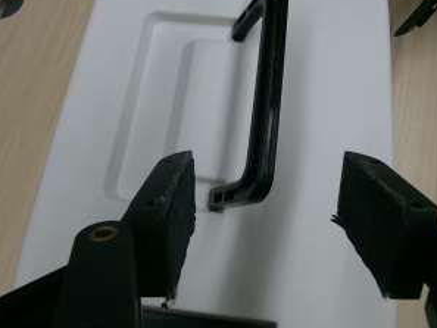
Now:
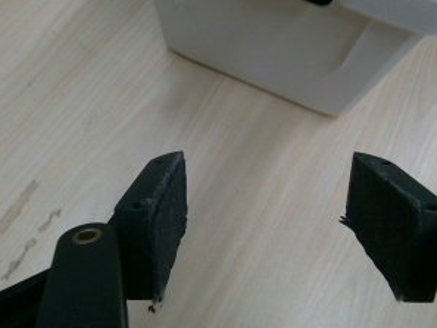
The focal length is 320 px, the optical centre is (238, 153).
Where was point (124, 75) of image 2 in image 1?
hidden
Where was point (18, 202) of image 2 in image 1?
out of view
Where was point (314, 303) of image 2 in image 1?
out of view
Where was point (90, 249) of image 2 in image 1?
on the gripper
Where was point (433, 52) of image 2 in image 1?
hidden
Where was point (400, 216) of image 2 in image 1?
on the gripper
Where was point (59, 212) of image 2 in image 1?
out of view
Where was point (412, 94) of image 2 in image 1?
hidden
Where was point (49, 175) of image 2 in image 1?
out of view
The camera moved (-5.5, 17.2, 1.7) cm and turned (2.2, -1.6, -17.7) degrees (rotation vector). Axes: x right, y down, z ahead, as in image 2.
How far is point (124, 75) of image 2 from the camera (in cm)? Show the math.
In image 1: hidden, so can't triangulate
Estimated depth ≈ 25.1 cm
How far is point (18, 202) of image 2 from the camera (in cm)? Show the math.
In image 1: out of view, so can't triangulate
Estimated depth ≈ 21.5 cm
